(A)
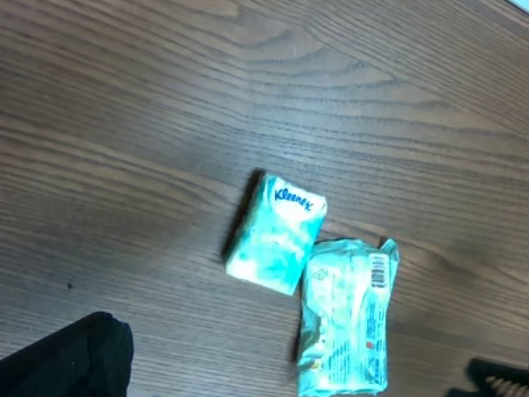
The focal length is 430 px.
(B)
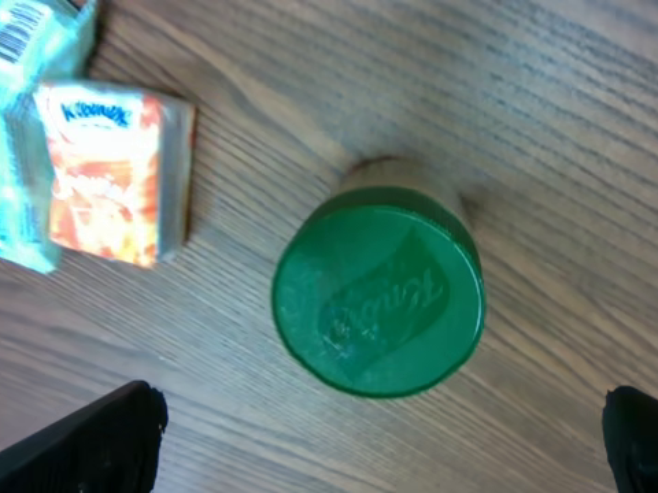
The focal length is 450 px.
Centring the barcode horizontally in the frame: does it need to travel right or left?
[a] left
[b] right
[b]
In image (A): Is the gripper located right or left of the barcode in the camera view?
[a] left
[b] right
[a]
